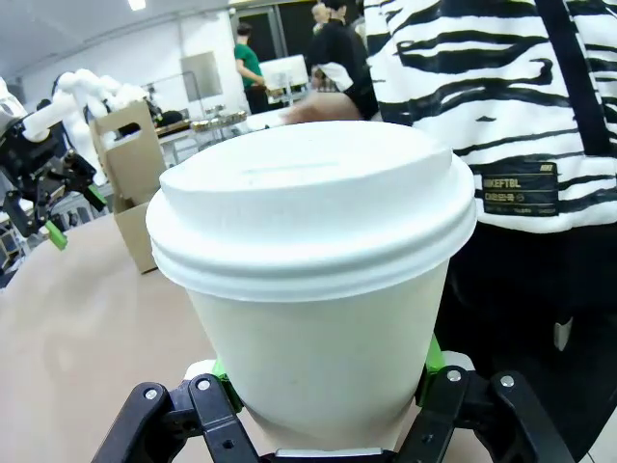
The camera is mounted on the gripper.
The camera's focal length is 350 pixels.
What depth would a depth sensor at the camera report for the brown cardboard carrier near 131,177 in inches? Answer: From where the picture was taken, the brown cardboard carrier near 131,177 is about 19.2 in away.
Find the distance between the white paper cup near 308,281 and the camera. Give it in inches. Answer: The z-distance from the camera to the white paper cup near 308,281 is 2.3 in.
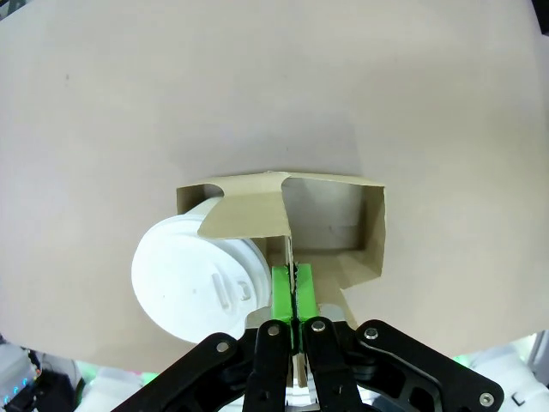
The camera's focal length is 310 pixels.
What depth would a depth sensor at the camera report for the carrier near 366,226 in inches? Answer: From where the picture was taken, the carrier near 366,226 is about 13.3 in away.
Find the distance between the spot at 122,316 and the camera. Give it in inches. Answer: The z-distance from the camera to the spot at 122,316 is 15.0 in.
